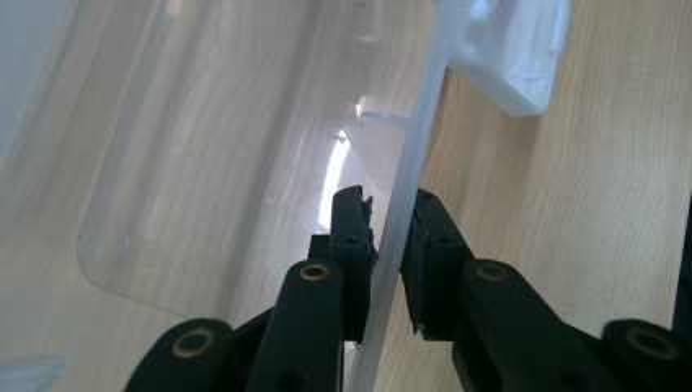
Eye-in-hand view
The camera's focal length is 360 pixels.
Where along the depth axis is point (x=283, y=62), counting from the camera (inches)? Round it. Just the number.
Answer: 8
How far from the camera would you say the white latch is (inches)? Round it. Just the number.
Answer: 5
